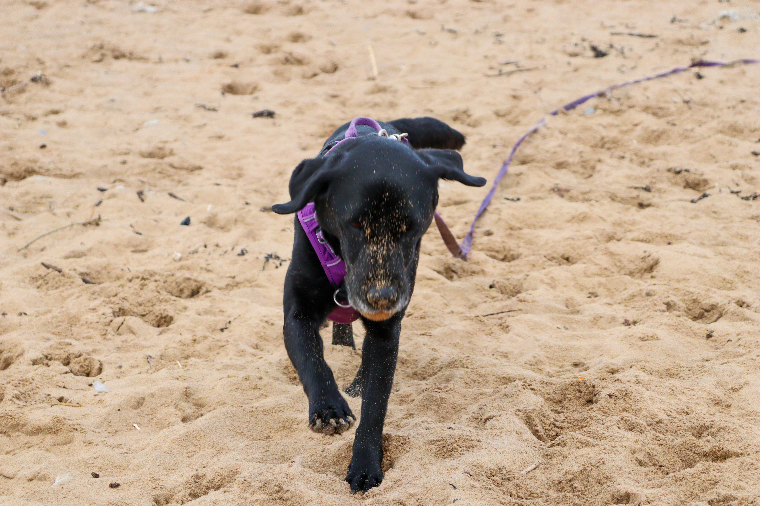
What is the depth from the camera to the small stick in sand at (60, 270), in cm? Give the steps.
Edges: (41, 263), (94, 284)
True size across the view: about 41.8 cm
Size in the image = sqrt((94 - 41)^2 + (284 - 263)^2) = 57 px
Focal length: about 630 px
Depth = focal length * true size / size in the image = 630 * 41.8 / 57 = 462.0 cm
